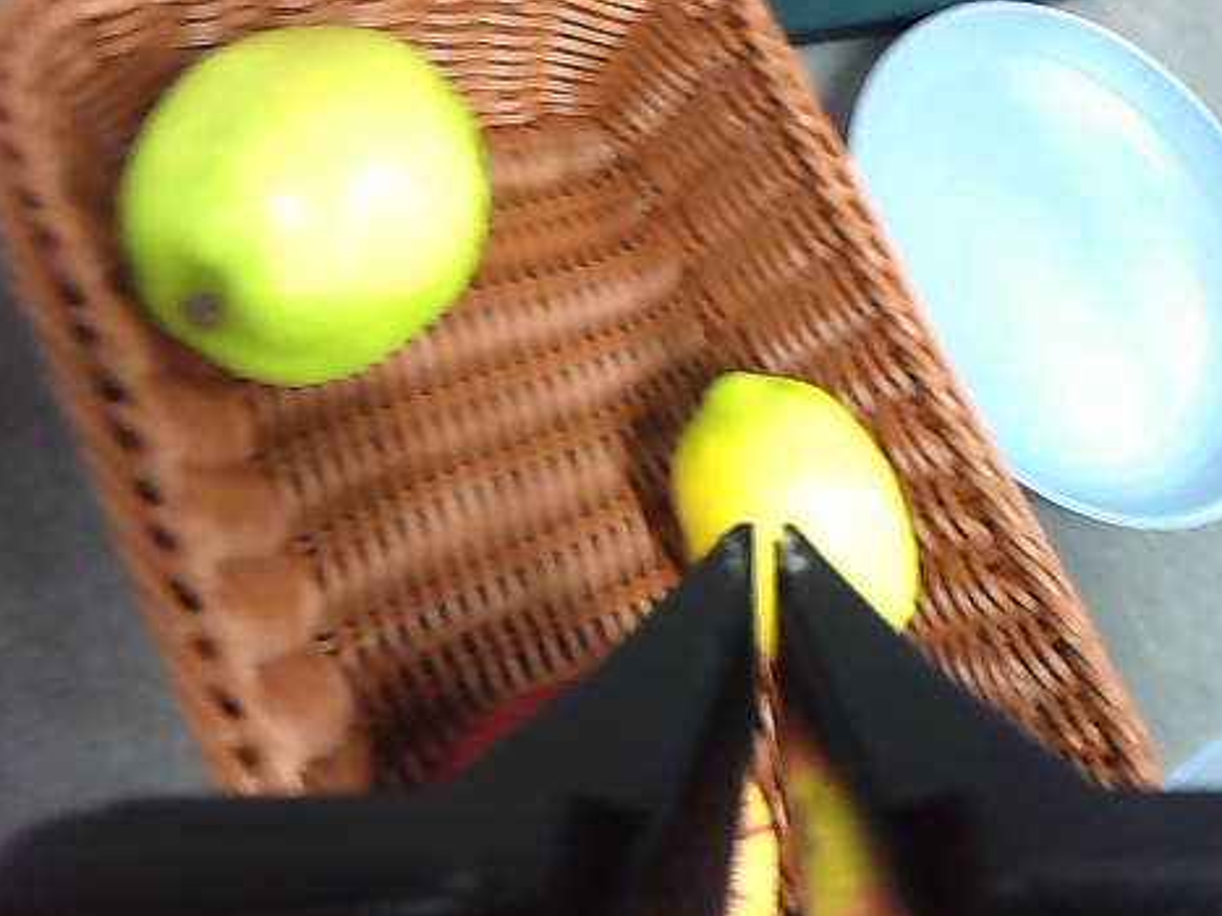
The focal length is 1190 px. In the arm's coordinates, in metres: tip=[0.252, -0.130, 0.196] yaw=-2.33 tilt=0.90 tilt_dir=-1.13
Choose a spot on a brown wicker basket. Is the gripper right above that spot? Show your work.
Brown wicker basket: at (383, 550)
Spot straight below the gripper: (448, 751)
Error right in the image ≈ -0.021 m
Error up in the image ≈ 0.044 m
Image right, in the arm's axes = (cos(yaw), sin(yaw)) = (cos(-2.33), sin(-2.33)) = (-0.688, -0.725)
Image up, in the arm's axes = (-sin(yaw), cos(yaw)) = (0.725, -0.688)
Move = error right · image right + error up · image up = -0.021 · (-0.688, -0.725) + 0.044 · (0.725, -0.688) = (0.046, -0.015) m
Target = tip + move = (0.252, -0.130) + (0.046, -0.015) = (0.298, -0.145) m
Distance to move = √(0.046² + (-0.015)²) = 0.048 m
Lined up (within 0.02 m)? 0.048 ≥ 0.02, so no
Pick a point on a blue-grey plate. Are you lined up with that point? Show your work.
Blue-grey plate: at (1087, 231)
Spot straight below the gripper: (448, 751)
Error right in the image ≈ 0.224 m
Error up in the image ≈ 0.201 m
Image right, in the arm's axes = (cos(yaw), sin(yaw)) = (cos(-2.33), sin(-2.33)) = (-0.688, -0.725)
Image up, in the arm's axes = (-sin(yaw), cos(yaw)) = (0.725, -0.688)
Move = error right · image right + error up · image up = 0.224 · (-0.688, -0.725) + 0.201 · (0.725, -0.688) = (-0.008, -0.301) m
Target = tip + move = (0.252, -0.130) + (-0.008, -0.301) = (0.244, -0.431) m
Distance to move = √((-0.008)² + (-0.301)²) = 0.301 m
Lined up (within 0.02 m)? 0.301 ≥ 0.02, so no
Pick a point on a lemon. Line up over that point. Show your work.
Lemon: at (773, 454)
Spot straight below the gripper: (448, 751)
Error right in the image ≈ 0.058 m
Error up in the image ≈ 0.062 m
Image right, in the arm's axes = (cos(yaw), sin(yaw)) = (cos(-2.33), sin(-2.33)) = (-0.688, -0.725)
Image up, in the arm's axes = (-sin(yaw), cos(yaw)) = (0.725, -0.688)
Move = error right · image right + error up · image up = 0.058 · (-0.688, -0.725) + 0.062 · (0.725, -0.688) = (0.005, -0.085) m
Target = tip + move = (0.252, -0.130) + (0.005, -0.085) = (0.257, -0.215) m
Distance to move = √(0.005² + (-0.085)²) = 0.085 m
Lined up already (within 0.02 m)? 0.085 ≥ 0.02, so no
